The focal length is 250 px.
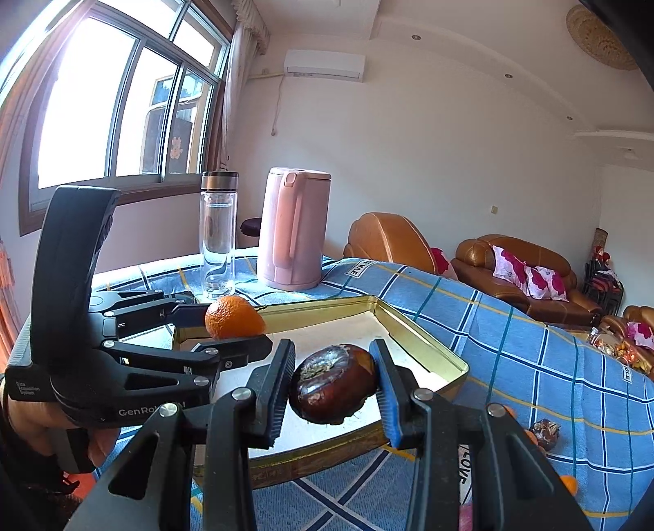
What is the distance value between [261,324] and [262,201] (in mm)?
2510

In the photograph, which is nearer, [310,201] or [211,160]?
[310,201]

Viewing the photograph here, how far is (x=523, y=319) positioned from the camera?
332 millimetres

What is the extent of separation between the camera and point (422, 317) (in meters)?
0.388

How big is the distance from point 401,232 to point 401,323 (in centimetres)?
113.3

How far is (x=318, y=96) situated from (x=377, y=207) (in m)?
1.315

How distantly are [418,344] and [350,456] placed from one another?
17.8cm

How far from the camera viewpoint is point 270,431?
2.56 inches

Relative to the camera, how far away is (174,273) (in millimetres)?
421

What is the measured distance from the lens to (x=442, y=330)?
0.361 m

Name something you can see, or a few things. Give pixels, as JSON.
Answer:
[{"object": "dark brown water chestnut", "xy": [333, 388]}]

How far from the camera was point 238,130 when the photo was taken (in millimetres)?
2145

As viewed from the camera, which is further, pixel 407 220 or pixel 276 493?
pixel 407 220

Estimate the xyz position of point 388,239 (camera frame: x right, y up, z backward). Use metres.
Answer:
(0.322, 0.225, -1.332)

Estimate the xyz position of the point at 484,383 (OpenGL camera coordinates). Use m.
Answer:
(0.206, -0.137, -0.269)

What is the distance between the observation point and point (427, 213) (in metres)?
2.425

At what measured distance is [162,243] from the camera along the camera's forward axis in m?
1.402

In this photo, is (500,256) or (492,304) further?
(500,256)
